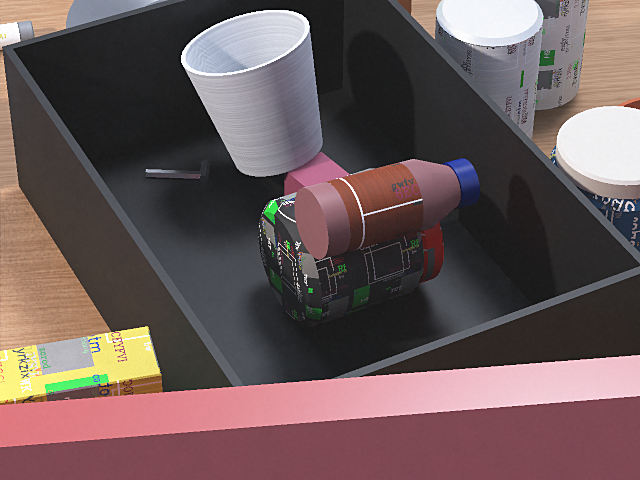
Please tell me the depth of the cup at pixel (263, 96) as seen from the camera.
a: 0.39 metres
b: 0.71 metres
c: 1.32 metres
c
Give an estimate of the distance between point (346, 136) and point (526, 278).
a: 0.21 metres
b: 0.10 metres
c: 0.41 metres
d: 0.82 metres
a
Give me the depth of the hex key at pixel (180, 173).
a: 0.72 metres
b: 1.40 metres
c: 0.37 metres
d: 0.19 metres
b
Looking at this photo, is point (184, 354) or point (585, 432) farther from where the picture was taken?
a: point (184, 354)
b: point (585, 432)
a
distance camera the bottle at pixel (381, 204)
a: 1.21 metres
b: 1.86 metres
a
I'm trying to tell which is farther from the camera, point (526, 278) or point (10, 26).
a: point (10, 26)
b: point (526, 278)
a
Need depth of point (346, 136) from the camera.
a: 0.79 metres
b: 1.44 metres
b
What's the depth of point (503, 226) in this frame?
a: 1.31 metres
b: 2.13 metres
a
